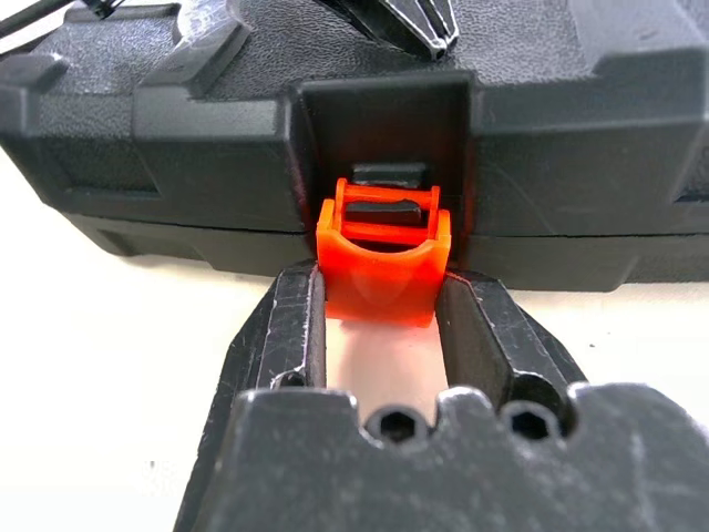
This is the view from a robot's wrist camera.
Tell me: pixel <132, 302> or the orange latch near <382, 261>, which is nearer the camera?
the orange latch near <382, 261>
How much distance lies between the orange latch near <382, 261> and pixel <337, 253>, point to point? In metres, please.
0.010 meters
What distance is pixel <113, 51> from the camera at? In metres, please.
0.123 meters
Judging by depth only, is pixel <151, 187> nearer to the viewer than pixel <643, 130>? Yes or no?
no
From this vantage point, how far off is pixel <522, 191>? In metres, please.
0.086 meters
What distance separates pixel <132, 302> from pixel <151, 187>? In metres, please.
0.055 meters
